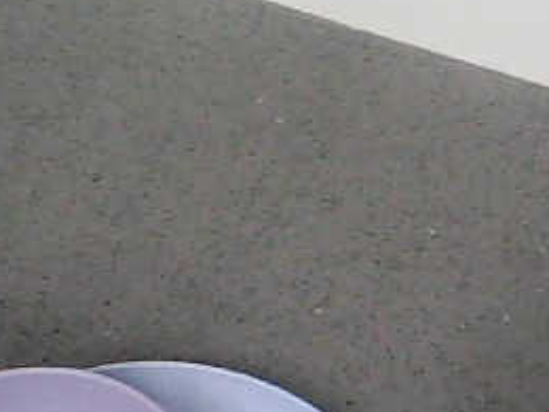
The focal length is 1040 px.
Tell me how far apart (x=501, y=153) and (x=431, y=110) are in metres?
0.050

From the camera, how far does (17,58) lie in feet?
2.043

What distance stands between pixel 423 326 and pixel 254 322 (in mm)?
83

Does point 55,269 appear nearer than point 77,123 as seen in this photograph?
Yes

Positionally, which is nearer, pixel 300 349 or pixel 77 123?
pixel 300 349

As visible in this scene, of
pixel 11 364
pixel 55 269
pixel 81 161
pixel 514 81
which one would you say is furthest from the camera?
pixel 514 81

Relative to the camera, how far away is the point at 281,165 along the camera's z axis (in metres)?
0.575

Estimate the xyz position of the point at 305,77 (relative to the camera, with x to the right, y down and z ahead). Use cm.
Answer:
(1.9, -7.6, 62.4)

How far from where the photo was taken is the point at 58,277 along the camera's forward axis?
51.7cm

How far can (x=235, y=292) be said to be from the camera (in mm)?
515

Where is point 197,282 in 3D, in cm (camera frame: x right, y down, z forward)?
(-3.8, 3.8, 51.8)

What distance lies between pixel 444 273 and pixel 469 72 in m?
0.160

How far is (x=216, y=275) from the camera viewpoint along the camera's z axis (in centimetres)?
52.2

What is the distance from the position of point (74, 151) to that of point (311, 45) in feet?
0.533

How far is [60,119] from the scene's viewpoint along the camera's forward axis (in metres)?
0.590

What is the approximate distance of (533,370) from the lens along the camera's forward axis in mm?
492

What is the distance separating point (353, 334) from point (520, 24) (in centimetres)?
22.6

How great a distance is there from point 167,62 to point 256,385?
249 mm

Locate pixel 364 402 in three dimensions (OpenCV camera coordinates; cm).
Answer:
(4.1, 9.1, 47.5)

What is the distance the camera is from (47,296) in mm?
509

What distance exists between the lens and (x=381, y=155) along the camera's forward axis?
58.4 centimetres

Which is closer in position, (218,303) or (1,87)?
(218,303)

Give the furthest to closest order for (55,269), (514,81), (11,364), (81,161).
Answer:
(514,81), (81,161), (55,269), (11,364)
